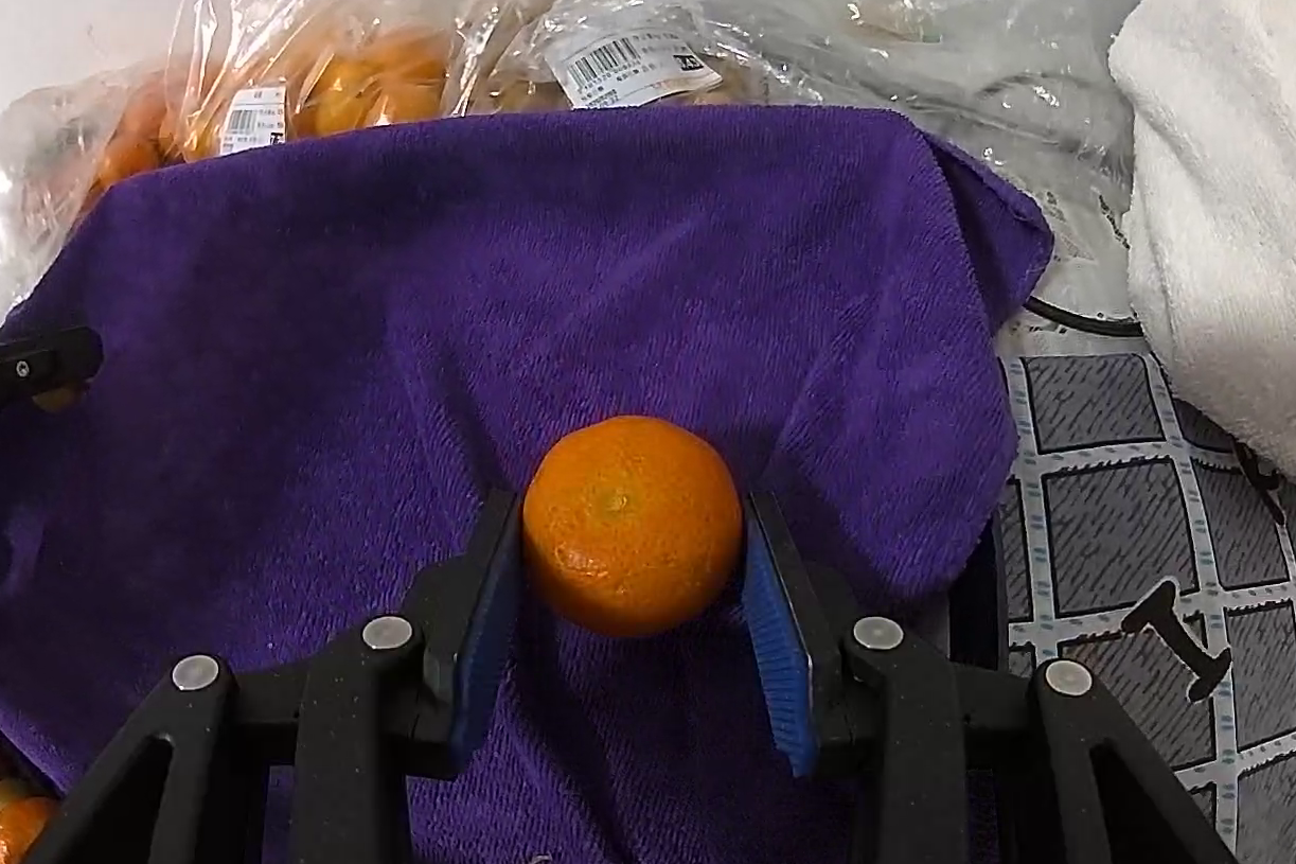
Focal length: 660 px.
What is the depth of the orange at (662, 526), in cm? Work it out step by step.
True size ≈ 3.8 cm
Endpoints: (522, 526), (742, 526)
Size in pixels = 742 − 522 = 220 px
Depth = focal length × true size / size in pixels = 660 × 3.8 / 220 = 11.4 cm
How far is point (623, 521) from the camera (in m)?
0.104
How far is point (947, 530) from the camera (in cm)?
9.8
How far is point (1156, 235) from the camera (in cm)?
13.1
